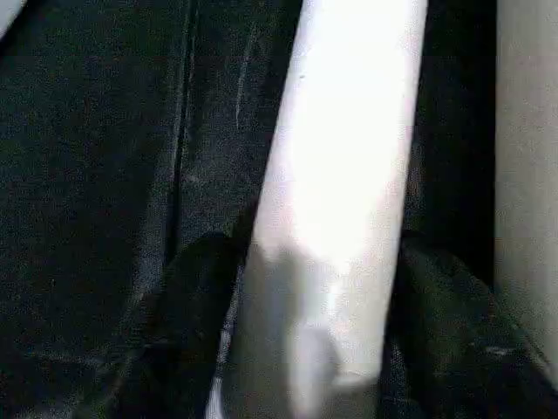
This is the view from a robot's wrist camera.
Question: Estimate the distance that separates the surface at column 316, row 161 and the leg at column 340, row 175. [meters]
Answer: about 0.007 meters

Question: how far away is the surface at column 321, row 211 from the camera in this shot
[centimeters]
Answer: about 8.2 centimeters

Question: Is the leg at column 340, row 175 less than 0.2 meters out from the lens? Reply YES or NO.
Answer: YES

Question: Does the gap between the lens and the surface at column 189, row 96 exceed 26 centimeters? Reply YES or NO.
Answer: NO

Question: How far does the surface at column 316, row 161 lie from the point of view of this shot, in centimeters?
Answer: about 8.5 centimeters

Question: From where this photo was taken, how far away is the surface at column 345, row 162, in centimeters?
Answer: about 8.4 centimeters

